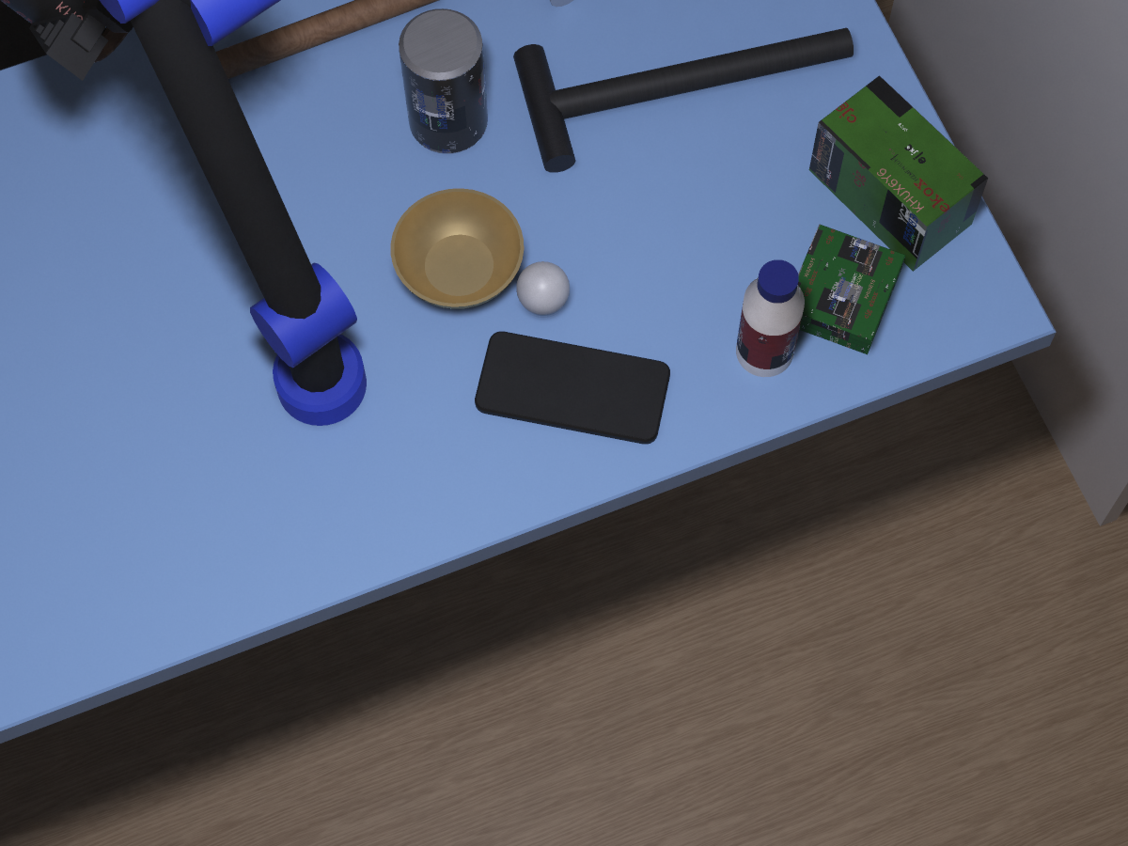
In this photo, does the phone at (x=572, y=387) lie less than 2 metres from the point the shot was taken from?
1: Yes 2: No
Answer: 1
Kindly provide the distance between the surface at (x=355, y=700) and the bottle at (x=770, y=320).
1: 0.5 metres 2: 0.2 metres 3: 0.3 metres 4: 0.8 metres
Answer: 4
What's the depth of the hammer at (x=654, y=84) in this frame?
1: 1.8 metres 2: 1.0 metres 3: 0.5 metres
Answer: 1
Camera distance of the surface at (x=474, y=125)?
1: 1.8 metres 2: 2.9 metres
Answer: 1
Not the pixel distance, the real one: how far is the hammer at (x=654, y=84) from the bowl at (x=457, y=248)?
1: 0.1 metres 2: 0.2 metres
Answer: 2
